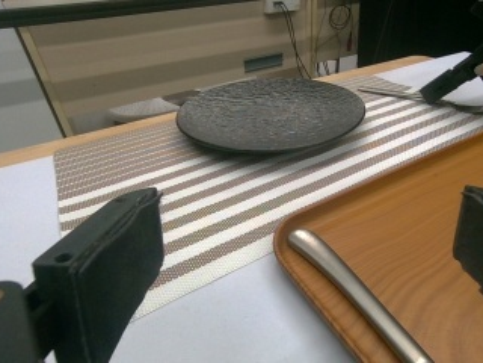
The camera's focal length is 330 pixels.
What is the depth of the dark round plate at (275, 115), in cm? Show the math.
Actual size: about 19.7 cm
Edge pixels: (177, 115), (363, 115)
Size in pixels = 363 - 177 = 186 px
Depth = focal length * actual size / size in pixels = 330 * 19.7 / 186 = 35.0 cm
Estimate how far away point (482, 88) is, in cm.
45.4
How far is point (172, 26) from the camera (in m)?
1.28
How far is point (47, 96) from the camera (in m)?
1.16
